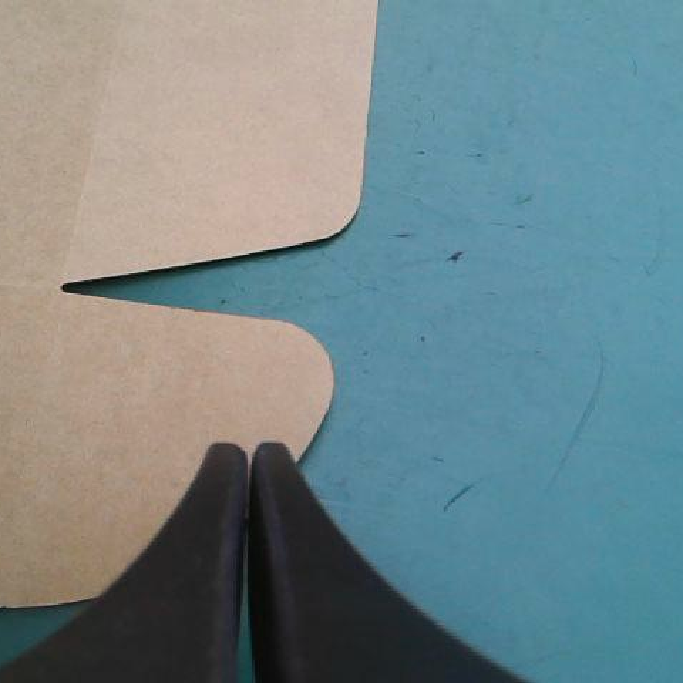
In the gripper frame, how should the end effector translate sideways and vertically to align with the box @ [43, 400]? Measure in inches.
2.5 in to the left / 1.4 in down

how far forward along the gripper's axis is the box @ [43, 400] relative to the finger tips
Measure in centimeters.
9.9 cm

